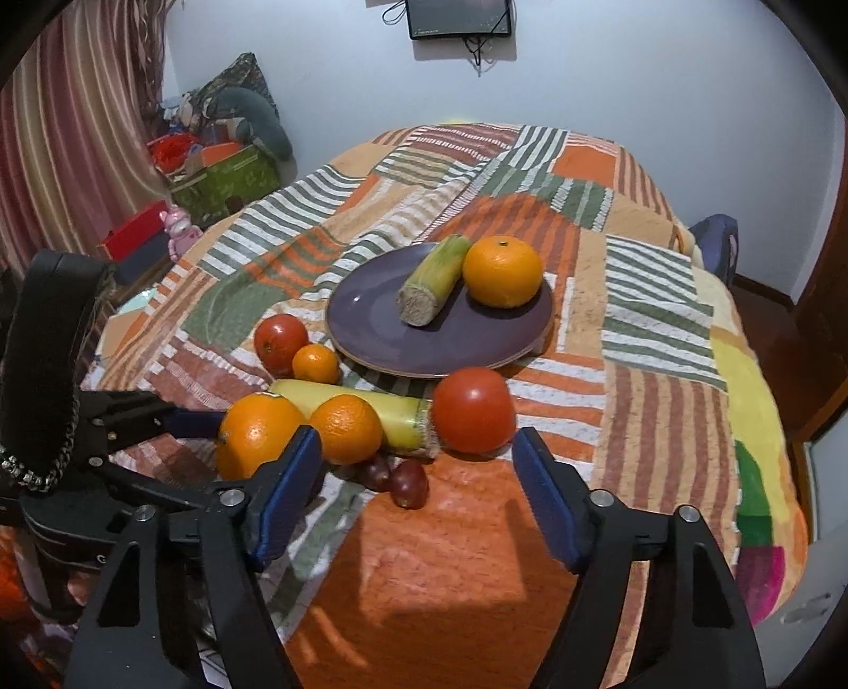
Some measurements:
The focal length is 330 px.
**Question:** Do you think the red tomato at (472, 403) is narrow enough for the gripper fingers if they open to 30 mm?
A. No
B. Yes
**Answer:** A.

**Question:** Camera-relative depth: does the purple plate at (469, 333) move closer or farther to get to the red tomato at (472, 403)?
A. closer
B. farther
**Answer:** A.

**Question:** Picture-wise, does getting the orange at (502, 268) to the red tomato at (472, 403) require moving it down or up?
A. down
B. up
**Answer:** A.

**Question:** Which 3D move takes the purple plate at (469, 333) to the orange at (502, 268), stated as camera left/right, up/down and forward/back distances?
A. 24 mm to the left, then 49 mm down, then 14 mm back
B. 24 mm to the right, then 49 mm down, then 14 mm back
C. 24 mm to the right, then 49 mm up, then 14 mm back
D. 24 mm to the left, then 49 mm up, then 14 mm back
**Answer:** C.

